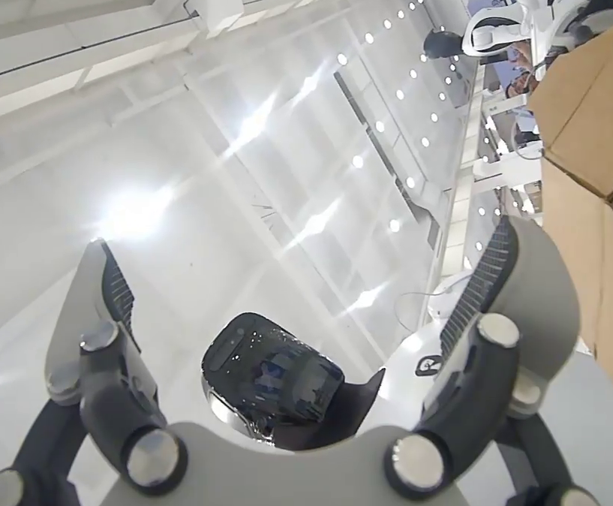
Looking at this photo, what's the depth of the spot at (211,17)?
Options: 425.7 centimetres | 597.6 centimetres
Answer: 425.7 centimetres
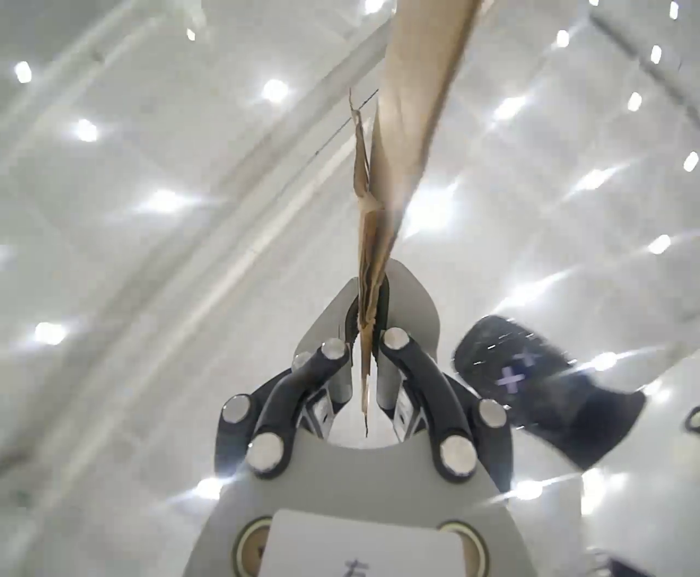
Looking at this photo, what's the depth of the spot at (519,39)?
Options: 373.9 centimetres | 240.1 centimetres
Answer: 373.9 centimetres
